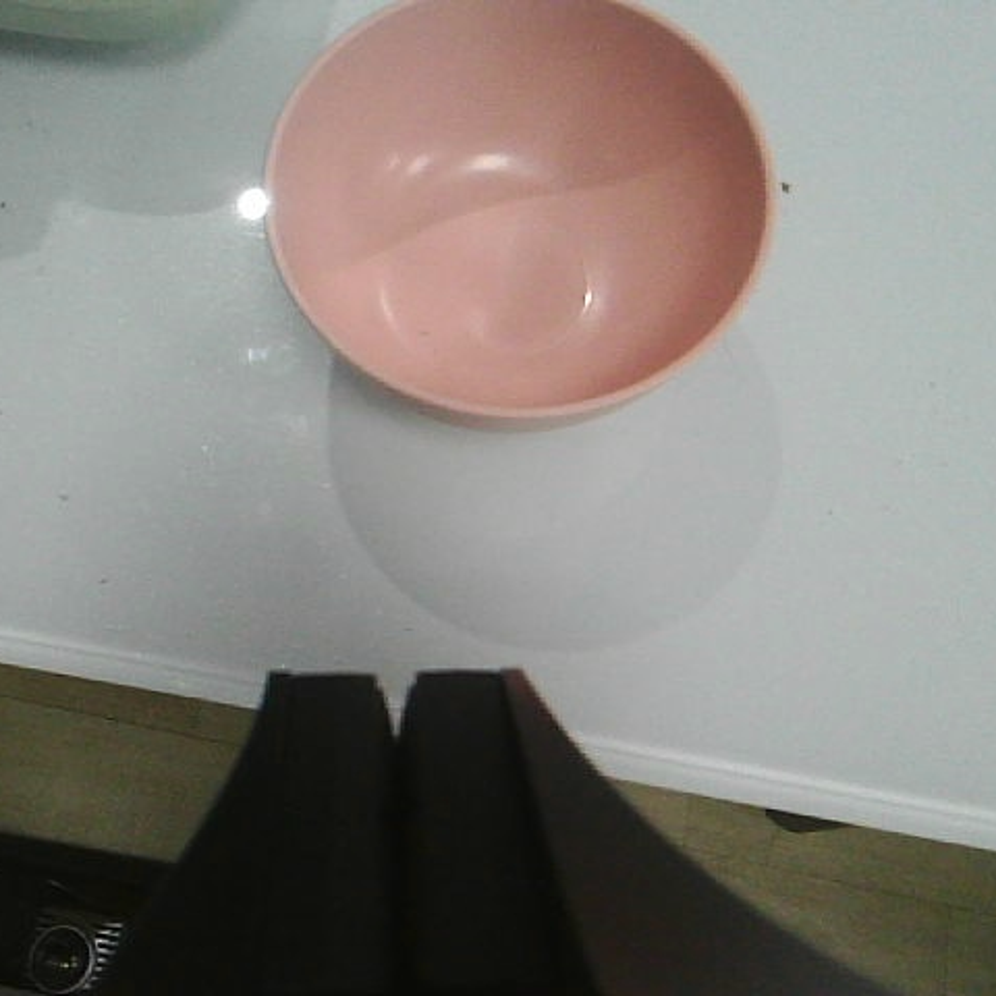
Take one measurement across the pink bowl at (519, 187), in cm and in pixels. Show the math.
Real span ≈ 13.2 cm
Edge pixels: (270, 209), (770, 209)
Span in pixels = 770 − 270 = 500 px
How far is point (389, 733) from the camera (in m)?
0.10
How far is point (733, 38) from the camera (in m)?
0.36
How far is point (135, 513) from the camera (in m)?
0.31
